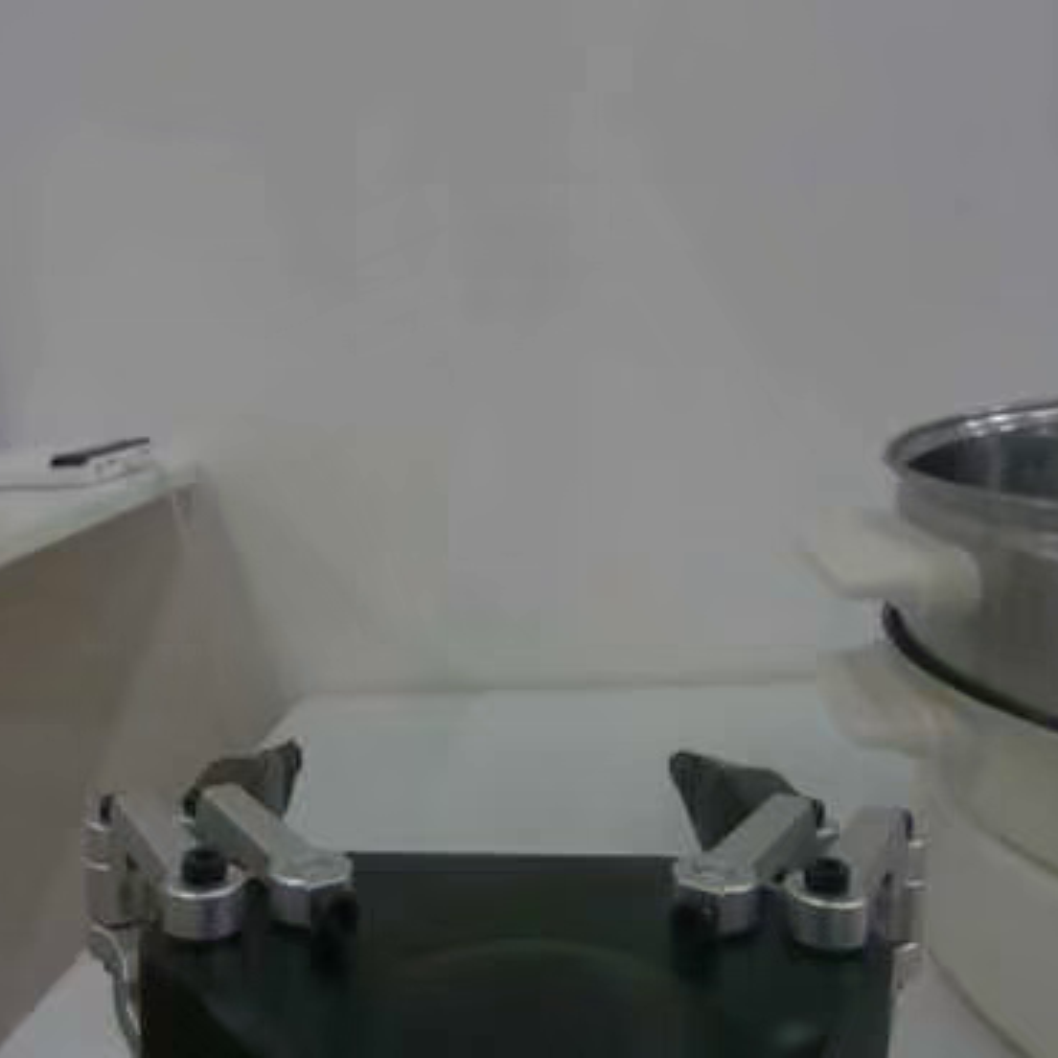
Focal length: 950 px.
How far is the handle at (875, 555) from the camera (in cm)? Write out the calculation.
True span ≈ 6.3 cm
Endpoints: (807, 539), (980, 582)
Span in pixels = √((980 - 807)² + (582 - 539)²) = 178 px
Depth = focal length · true span / span in pixels = 950 · 6.3 / 178 = 33.6 cm
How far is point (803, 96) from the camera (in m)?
0.622
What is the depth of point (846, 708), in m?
0.382
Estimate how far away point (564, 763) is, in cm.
63.1
